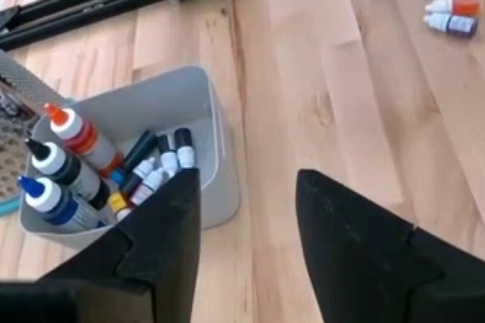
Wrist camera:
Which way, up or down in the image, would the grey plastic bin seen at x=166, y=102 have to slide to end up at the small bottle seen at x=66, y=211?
Down
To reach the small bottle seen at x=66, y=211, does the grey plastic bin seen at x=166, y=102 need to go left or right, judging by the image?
Left
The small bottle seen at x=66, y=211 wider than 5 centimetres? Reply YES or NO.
NO
